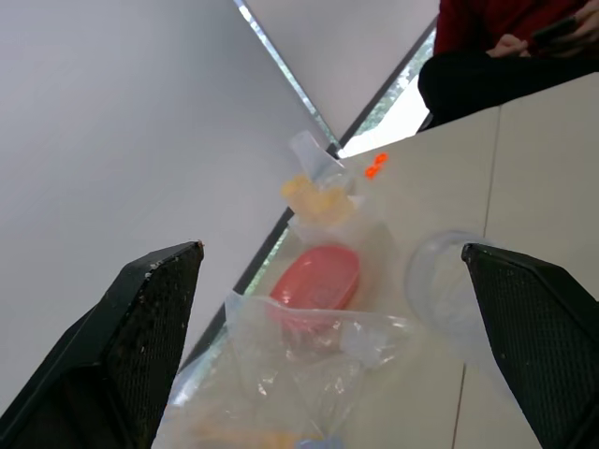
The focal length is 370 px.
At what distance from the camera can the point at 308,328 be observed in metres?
0.42

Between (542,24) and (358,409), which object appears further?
(542,24)

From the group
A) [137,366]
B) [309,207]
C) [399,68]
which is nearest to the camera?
[137,366]

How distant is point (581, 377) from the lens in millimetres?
61

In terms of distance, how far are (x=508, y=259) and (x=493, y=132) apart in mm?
574

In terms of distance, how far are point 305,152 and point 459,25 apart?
711 millimetres

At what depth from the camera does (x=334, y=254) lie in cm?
52.4

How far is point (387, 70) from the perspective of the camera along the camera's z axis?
128.2 cm

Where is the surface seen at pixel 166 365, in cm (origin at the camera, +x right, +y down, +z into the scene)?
(-2.8, 2.9, 7.6)

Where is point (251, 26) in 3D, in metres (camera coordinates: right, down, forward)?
(-0.122, -0.512, 0.937)

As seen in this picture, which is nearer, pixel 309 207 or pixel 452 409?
pixel 452 409

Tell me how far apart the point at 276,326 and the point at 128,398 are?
0.40 metres

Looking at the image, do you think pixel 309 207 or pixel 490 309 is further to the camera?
pixel 309 207

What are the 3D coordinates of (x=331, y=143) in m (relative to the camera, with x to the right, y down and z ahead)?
(0.097, -0.242, 1.083)

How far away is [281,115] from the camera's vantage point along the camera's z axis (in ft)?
3.18

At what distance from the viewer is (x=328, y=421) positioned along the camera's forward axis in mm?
353

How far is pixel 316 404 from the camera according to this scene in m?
0.37

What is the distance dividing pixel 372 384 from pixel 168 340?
344mm

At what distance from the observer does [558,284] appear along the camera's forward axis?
69mm

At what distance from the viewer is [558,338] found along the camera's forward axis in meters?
0.07

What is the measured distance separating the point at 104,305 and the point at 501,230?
44.6 cm

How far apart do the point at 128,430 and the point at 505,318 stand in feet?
0.27

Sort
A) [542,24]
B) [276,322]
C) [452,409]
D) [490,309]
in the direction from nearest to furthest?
[490,309] → [452,409] → [276,322] → [542,24]
